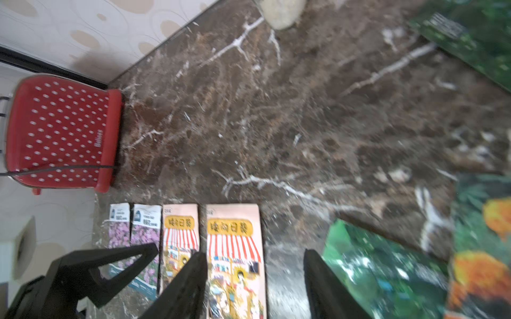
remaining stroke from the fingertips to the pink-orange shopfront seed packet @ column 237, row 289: 3.4 inches
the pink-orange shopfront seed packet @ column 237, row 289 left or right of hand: left
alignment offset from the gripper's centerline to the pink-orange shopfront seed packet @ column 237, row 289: 1.0 inches left, 7.2 inches down
